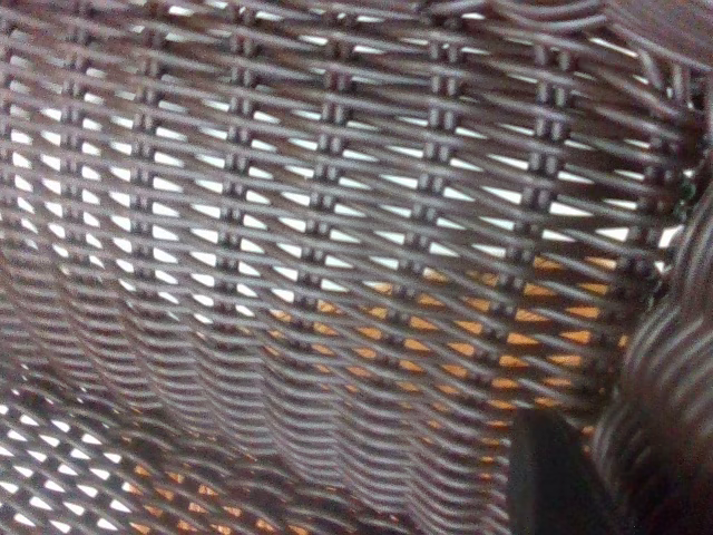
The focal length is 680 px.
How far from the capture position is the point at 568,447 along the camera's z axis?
0.106m

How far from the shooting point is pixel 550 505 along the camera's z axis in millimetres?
91

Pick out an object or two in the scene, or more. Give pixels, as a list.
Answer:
- black basket (334, 223)

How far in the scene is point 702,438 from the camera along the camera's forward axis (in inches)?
4.58

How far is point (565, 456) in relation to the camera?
0.339 ft
